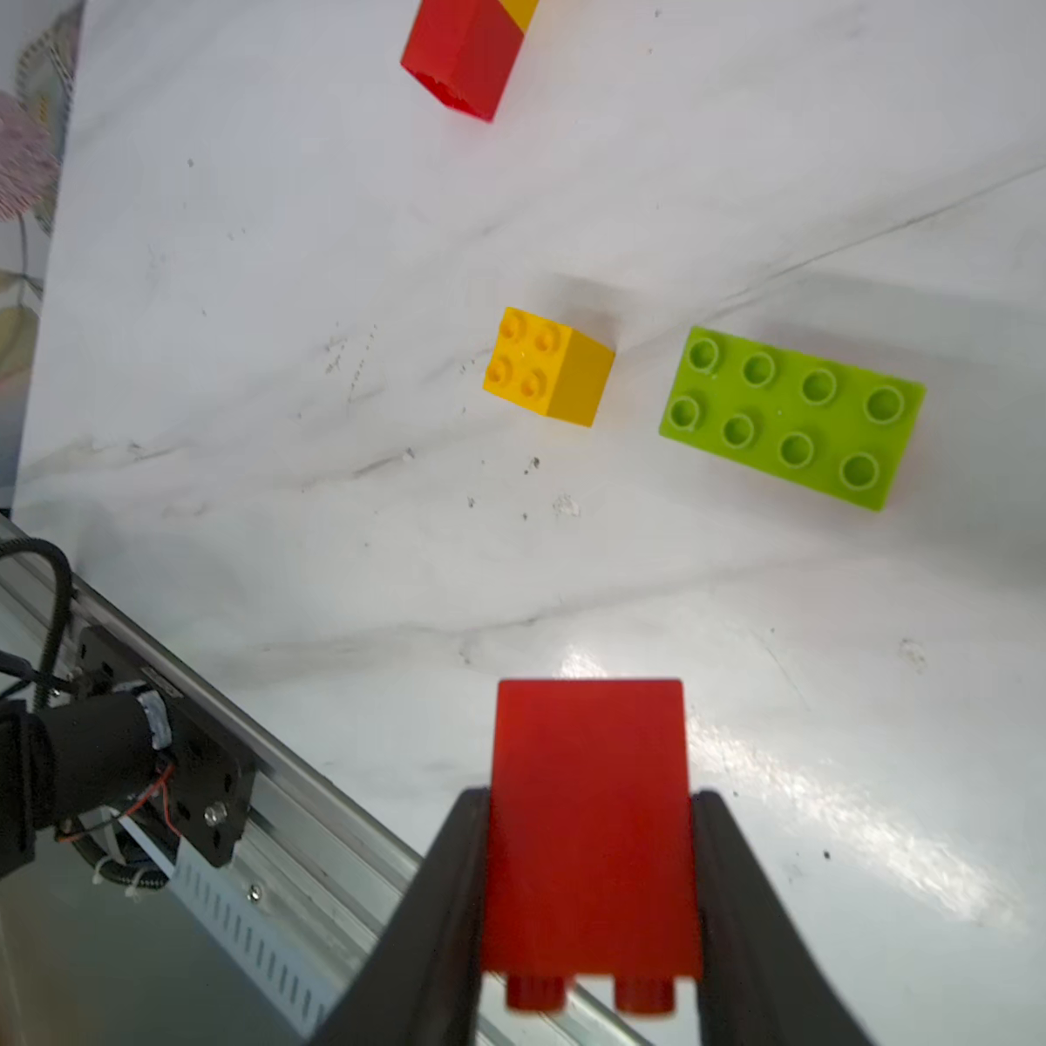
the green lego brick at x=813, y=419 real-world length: 0.063 metres.
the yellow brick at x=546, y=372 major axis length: 0.045 metres.
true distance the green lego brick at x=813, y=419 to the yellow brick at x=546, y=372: 0.094 metres.
